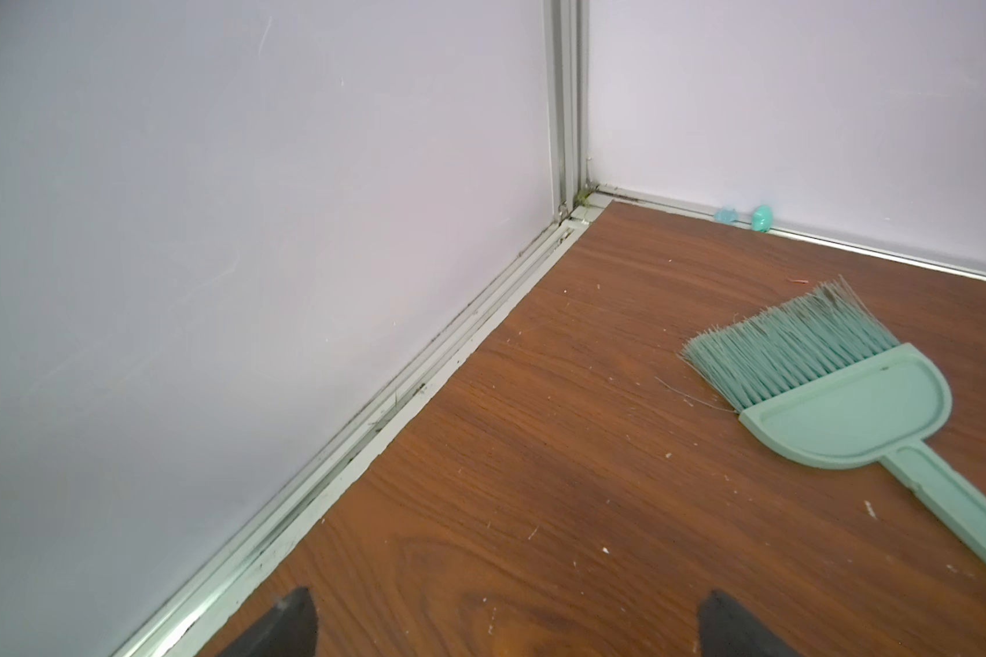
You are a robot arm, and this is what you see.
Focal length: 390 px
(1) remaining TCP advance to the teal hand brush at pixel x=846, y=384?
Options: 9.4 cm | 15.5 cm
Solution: 15.5 cm
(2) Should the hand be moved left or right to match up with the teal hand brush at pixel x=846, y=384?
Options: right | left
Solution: right
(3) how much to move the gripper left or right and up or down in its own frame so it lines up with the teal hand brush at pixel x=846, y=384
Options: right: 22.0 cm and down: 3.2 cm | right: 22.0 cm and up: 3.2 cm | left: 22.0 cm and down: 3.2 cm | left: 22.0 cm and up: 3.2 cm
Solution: right: 22.0 cm and down: 3.2 cm
